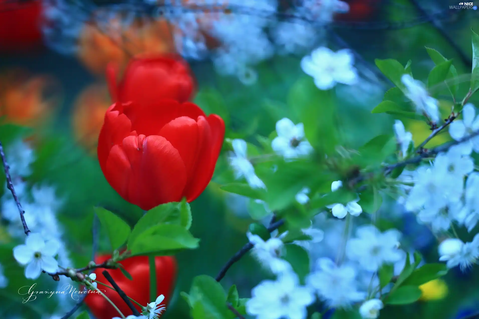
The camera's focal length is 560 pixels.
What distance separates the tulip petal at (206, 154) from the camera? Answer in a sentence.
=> Its depth is about 27.7 centimetres.
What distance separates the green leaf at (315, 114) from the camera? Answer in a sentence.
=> Its depth is about 21.5 centimetres.
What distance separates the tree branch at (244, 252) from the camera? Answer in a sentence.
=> Its depth is about 25.2 centimetres.
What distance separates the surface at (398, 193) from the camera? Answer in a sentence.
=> Its depth is about 23.7 centimetres.
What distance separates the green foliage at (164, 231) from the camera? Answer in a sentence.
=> Its depth is about 23.7 centimetres.
